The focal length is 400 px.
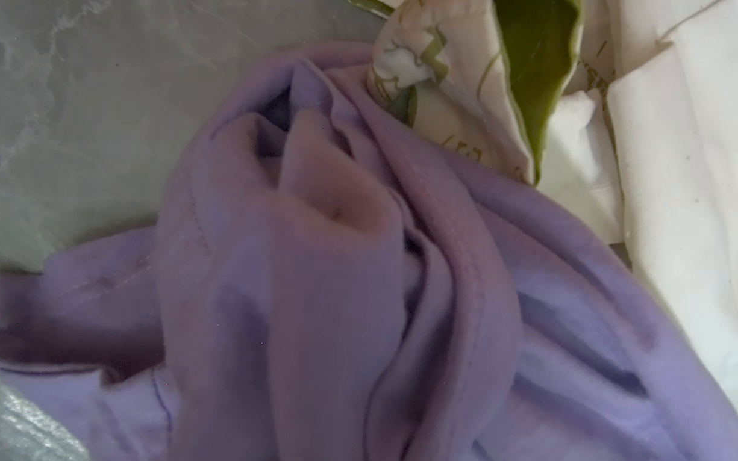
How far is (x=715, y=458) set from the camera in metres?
0.096

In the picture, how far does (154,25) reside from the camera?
0.598ft

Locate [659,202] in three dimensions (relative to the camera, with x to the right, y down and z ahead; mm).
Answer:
(103, -9, 131)

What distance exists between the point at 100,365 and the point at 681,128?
0.226 meters

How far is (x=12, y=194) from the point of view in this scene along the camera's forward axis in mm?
171

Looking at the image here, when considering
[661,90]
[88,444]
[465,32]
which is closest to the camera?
[465,32]

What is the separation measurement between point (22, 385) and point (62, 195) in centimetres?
6.7

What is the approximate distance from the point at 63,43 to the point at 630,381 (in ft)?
0.743

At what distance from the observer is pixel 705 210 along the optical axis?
0.134 m

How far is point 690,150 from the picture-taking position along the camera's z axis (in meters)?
0.132

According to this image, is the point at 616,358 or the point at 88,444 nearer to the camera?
the point at 616,358

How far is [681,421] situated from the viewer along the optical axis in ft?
0.313

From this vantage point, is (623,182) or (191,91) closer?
(623,182)

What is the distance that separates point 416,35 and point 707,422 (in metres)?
0.120

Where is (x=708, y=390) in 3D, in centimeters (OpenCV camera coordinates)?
(9.0, 4.0, 9.5)

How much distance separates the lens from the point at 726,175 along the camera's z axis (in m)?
0.162

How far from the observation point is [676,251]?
13.4 cm

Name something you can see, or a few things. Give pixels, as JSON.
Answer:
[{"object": "lilac cloth", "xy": [340, 290]}]
